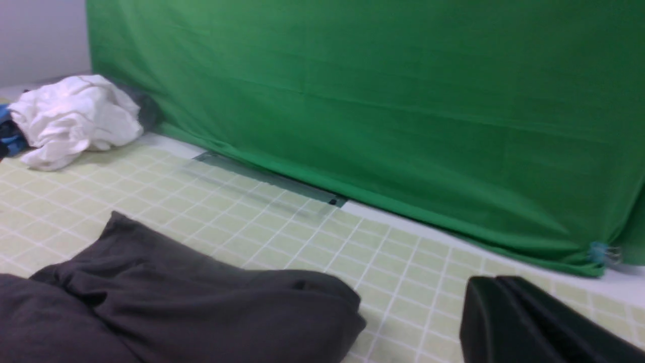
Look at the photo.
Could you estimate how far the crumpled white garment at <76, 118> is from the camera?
It's about 78 centimeters away.
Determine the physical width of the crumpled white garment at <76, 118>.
Just about 20 centimeters.
